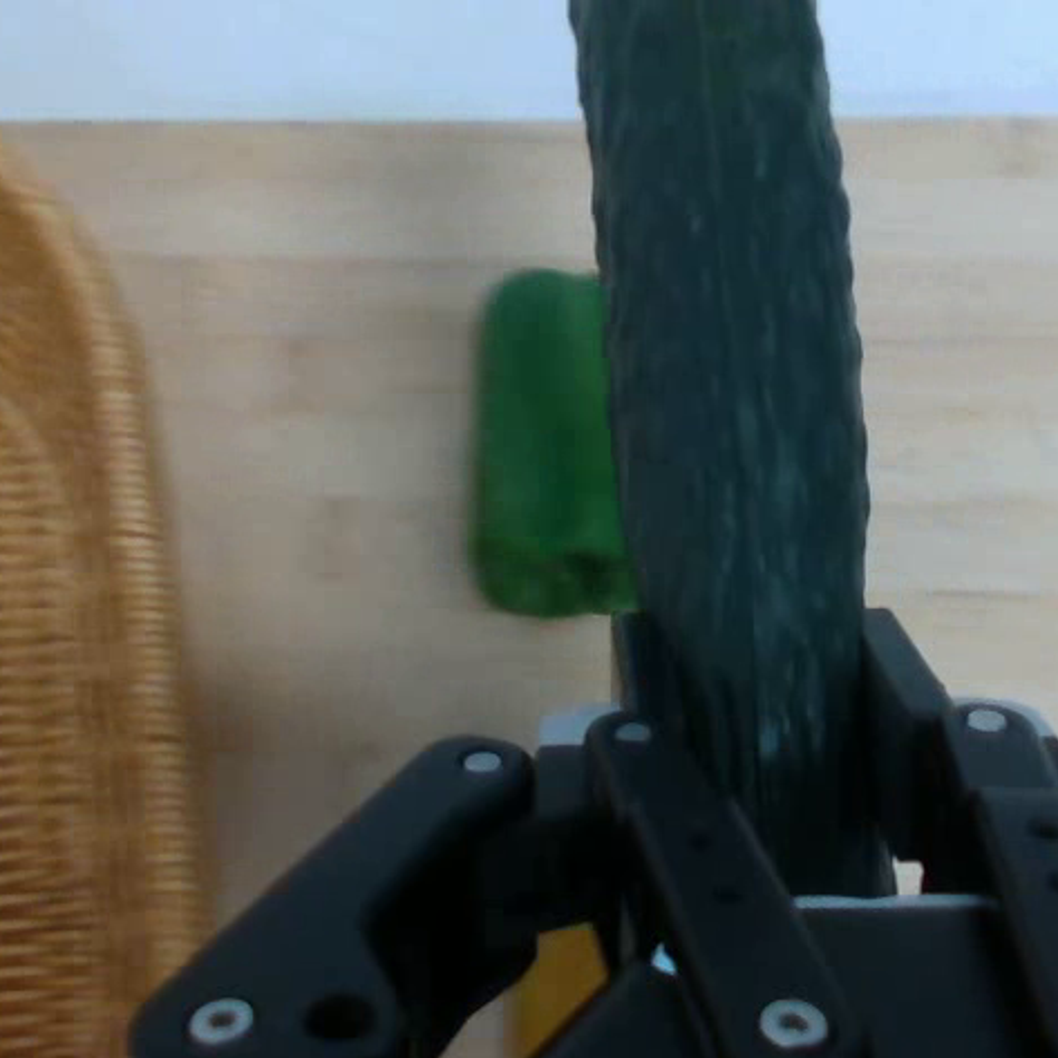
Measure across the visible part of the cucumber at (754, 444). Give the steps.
Real size ≈ 3.4 cm
Edge pixels: (612, 455), (865, 437)
Size in pixels = sqrt((865 - 612)^2 + (455 - 437)^2) = 254 px
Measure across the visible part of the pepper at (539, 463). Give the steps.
Real size ≈ 8.4 cm
Edge pixels: (519, 270), (556, 617)
Size in pixels = sqrt((556 - 519)^2 + (617 - 270)^2) = 349 px
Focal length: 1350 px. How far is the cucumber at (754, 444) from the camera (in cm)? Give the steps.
Depth = focal length * real size / size in pixels = 1350 * 3.4 / 254 = 18.1 cm
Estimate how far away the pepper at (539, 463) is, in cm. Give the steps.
Depth = focal length * real size / size in pixels = 1350 * 8.4 / 349 = 32.5 cm
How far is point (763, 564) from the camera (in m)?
0.173
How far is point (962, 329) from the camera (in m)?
0.366
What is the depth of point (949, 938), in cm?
11.3
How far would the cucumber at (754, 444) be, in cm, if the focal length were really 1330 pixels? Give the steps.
Depth = focal length * real size / size in pixels = 1330 * 3.4 / 254 = 17.8 cm
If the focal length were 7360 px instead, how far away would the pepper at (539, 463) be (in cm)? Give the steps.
Depth = focal length * real size / size in pixels = 7360 * 8.4 / 349 = 177.1 cm
